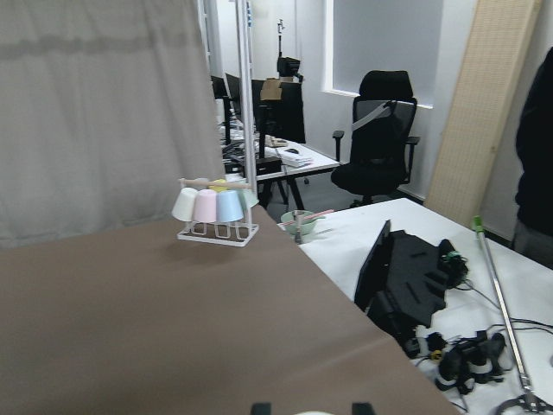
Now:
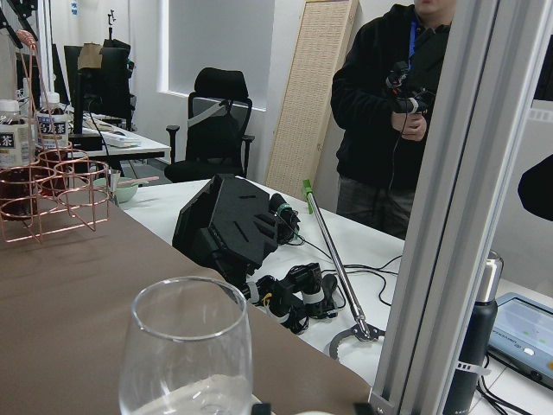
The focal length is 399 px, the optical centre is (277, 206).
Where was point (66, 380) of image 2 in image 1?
out of view
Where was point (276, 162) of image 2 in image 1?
[443, 165]
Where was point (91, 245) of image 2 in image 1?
[293, 298]
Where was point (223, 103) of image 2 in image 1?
[387, 104]
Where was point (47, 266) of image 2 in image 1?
[267, 318]
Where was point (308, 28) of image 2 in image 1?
[482, 21]
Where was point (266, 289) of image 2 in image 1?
[435, 345]
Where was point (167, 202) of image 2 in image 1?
[341, 234]
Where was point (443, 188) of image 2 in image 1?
out of view
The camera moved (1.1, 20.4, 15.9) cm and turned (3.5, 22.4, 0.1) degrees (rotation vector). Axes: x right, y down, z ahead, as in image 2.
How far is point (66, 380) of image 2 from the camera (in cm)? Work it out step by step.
Match in image 1: out of view, so can't triangulate
Estimated depth: about 41.6 cm
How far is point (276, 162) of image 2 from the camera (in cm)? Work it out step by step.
Match in image 1: (443, 165)
Lens distortion: small
Corrected for the turn = (443, 165) rotated by (-3.5, -22.4, -0.1) degrees = (278, 192)
Disparity in y = 192 - 162 = 30 px
Pixels from centre = 192 - 206 = -14 px
Depth = (focal length * move down - pixels from centre * move ahead) / disparity = (399 * 20.4 - (-14) * 15.9) / 30 = (8139.6 - (-222.6)) / 30 = 8362.2 / 30 = 278.7 cm
